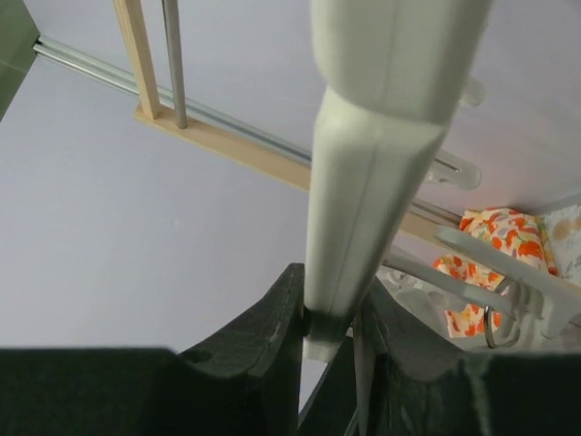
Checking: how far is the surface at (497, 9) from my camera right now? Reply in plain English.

It's about 42.8 cm away.

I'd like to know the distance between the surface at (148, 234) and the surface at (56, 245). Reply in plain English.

roughly 15.2 cm

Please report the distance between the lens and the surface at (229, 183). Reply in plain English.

Estimated at 89.0 cm.

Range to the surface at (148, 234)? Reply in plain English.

About 84.6 cm from the camera.

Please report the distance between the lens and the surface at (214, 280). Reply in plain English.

Estimated at 84.8 cm.

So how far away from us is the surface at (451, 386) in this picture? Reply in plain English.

Looks like 3.4 cm.

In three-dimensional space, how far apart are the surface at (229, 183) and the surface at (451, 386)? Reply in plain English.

That's roughly 86.9 cm.

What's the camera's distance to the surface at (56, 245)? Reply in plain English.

It's 81.8 cm away.

